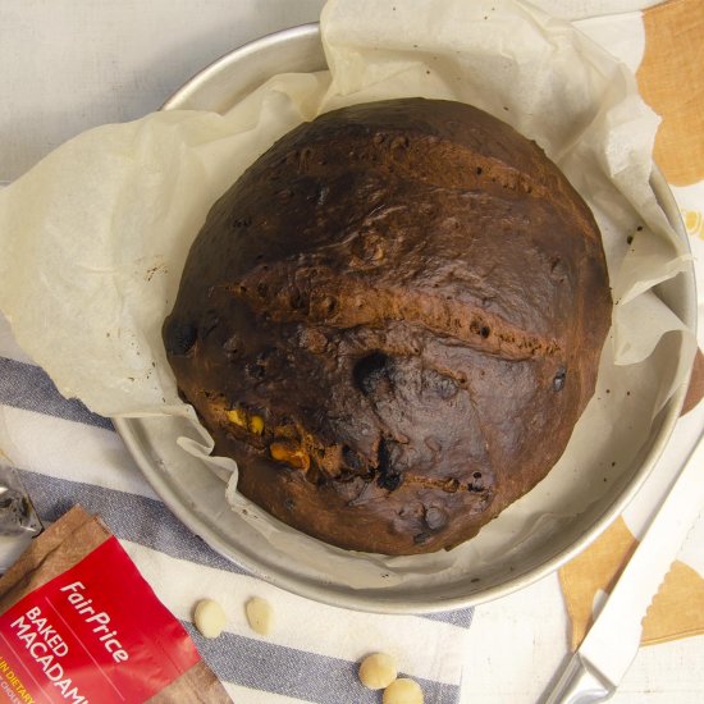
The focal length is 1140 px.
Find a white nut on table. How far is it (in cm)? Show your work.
Position in the image: (209, 617)
Endpoints: (204, 599), (215, 636)
Span in pixels = √((215 − 204)² + (636 − 599)²) = 39 px
Real span ≈ 2.0 cm
Distance from the camera = focal length × real span ÷ span in pixels = 1140 × 2.0 ÷ 39 = 58.5 cm
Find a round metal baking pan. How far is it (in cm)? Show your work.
Position in the image: (208, 490)
Endpoints: (187, 86), (474, 603)
Span in pixels = √((474 − 187)² + (603 − 86)²) = 591 px
Real span ≈ 28.2 cm
Distance from the camera = focal length × real span ÷ span in pixels = 1140 × 28.2 ÷ 591 = 54.4 cm
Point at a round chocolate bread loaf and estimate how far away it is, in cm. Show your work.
Position in the image: (394, 321)
Endpoints: (302, 529), (487, 114)
Span in pixels = √((487 − 302)² + (529 − 114)²) = 454 px
Real span ≈ 19.4 cm
Distance from the camera = focal length × real span ÷ span in pixels = 1140 × 19.4 ÷ 454 = 48.7 cm
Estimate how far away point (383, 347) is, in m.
0.472
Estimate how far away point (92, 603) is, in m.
0.579
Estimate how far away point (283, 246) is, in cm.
48.1
